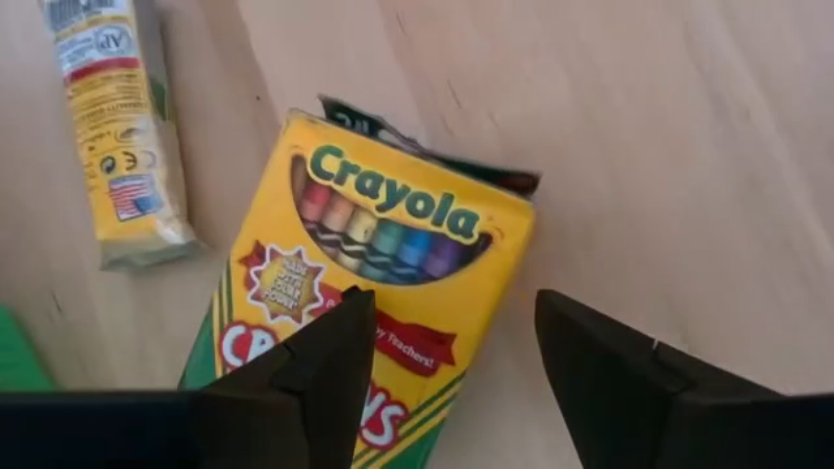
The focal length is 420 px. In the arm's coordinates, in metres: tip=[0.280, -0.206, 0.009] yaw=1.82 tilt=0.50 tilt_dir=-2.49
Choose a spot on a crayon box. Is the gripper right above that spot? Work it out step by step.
Crayon box: pixel (372, 279)
Spot straight below the gripper: (459, 311)
Error right in the picture: about -0.021 m
Error up in the picture: about 0.008 m
Picture right, in the arm's axes = (cos(yaw), sin(yaw)) = (cos(1.82), sin(1.82)) = (-0.247, 0.969)
Picture up, in the arm's axes = (-sin(yaw), cos(yaw)) = (-0.969, -0.247)
Move = error right * picture right + error up * picture up = -0.021 * (-0.247, 0.969) + 0.008 * (-0.969, -0.247) = (-0.003, -0.022) m
Target = tip + move = (0.280, -0.206) + (-0.003, -0.022) = (0.277, -0.228) m
Length of the move = sqrt((-0.003)^2 + (-0.022)^2) = 0.022 m
Lined up (within 0.02 m)? 0.022 >= 0.02, so no
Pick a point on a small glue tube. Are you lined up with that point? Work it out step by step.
Small glue tube: pixel (119, 124)
Spot straight below the gripper: (459, 311)
Error right in the picture: about -0.106 m
Error up in the picture: about 0.057 m
Picture right, in the arm's axes = (cos(yaw), sin(yaw)) = (cos(1.82), sin(1.82)) = (-0.247, 0.969)
Picture up, in the arm's axes = (-sin(yaw), cos(yaw)) = (-0.969, -0.247)
Move = error right * picture right + error up * picture up = -0.106 * (-0.247, 0.969) + 0.057 * (-0.969, -0.247) = (-0.029, -0.117) m
Target = tip + move = (0.280, -0.206) + (-0.029, -0.117) = (0.251, -0.323) m
Length of the move = sqrt((-0.029)^2 + (-0.117)^2) = 0.121 m
Lined up (within 0.02 m)? 0.121 >= 0.02, so no
